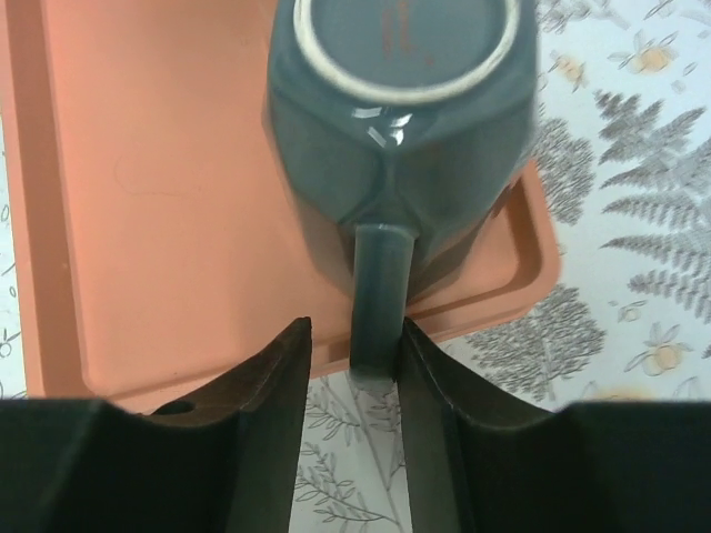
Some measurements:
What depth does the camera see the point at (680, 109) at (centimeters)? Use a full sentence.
The point at (680, 109) has a depth from the camera of 22.2 centimeters.
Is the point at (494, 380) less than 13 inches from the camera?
Yep.
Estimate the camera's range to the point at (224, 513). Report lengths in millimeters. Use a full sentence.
The range from the camera to the point at (224, 513) is 64 millimeters.
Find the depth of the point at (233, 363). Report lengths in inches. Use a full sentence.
In this image, the depth of the point at (233, 363) is roughly 7.7 inches.
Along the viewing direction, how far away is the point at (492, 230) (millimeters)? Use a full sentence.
The range from the camera to the point at (492, 230) is 199 millimeters.
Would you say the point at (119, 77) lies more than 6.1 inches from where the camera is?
Yep.
